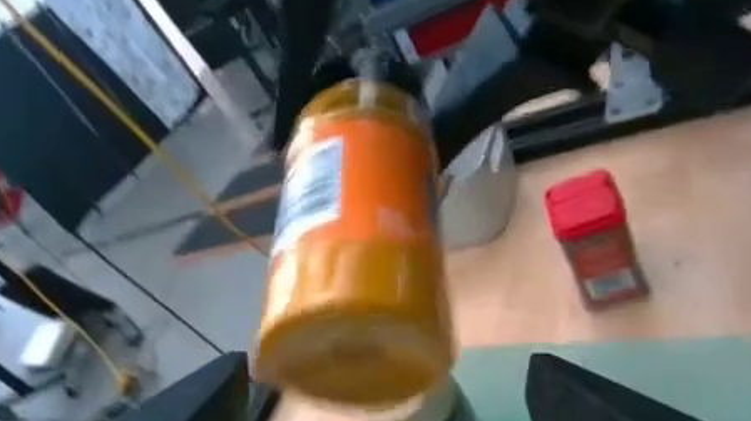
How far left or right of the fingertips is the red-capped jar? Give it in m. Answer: right: 0.155 meters
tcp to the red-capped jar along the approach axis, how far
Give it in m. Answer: 0.277 meters
